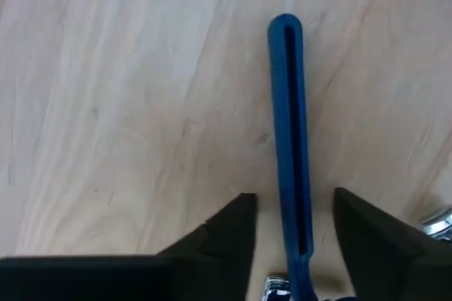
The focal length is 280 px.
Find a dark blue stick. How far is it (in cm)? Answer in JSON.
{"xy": [290, 139], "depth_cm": 8.8}
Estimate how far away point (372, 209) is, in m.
0.085
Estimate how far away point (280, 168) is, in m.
0.092
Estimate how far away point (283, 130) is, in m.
0.087
